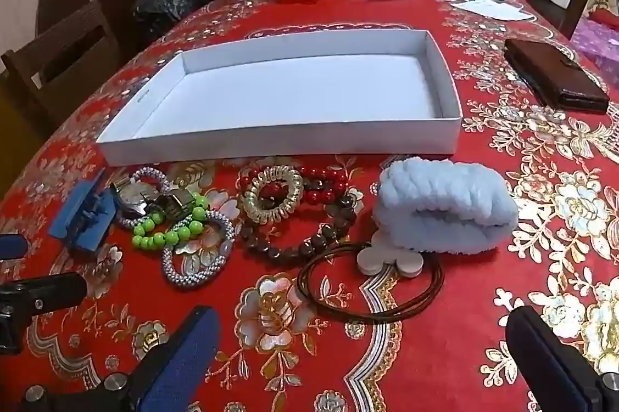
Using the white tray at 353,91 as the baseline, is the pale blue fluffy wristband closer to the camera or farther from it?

Closer.

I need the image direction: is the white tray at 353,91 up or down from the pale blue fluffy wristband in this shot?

Up.

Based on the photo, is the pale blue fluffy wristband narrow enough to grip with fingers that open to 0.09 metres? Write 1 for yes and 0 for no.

1

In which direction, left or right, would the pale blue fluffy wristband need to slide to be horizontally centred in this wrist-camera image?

Left.

